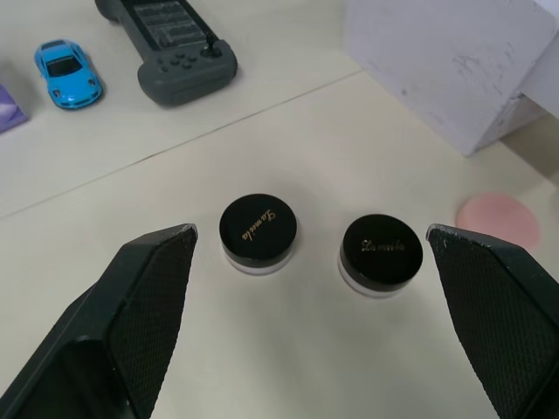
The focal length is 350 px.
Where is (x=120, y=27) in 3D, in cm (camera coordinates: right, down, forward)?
(-18.1, -20.6, 39.5)

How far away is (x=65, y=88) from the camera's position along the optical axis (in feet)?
1.030

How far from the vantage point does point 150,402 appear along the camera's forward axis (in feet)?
0.225

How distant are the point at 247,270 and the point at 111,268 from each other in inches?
6.19

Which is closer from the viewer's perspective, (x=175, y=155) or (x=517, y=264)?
(x=517, y=264)

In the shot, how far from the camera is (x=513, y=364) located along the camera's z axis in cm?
6.5

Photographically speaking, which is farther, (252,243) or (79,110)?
(79,110)

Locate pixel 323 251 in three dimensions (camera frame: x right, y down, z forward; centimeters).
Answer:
(3.1, 3.1, 23.3)

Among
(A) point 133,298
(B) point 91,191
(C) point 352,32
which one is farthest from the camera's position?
(C) point 352,32

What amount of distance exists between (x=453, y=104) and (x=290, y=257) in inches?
7.49

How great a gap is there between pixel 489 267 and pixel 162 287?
71 millimetres

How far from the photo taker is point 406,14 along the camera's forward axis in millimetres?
286

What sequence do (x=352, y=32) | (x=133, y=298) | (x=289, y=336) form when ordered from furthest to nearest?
(x=352, y=32), (x=289, y=336), (x=133, y=298)

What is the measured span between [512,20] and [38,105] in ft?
1.275

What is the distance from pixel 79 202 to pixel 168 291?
219 millimetres

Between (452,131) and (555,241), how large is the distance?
0.114 m

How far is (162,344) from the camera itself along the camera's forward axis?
7.4 cm

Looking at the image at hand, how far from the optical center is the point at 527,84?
9.23 inches

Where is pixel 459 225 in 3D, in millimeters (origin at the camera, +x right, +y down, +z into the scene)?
(130, 14, 243)

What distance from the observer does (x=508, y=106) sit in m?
0.253

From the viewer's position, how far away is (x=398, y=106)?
1.073ft

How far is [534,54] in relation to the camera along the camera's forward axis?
21.8 cm

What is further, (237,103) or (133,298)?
(237,103)
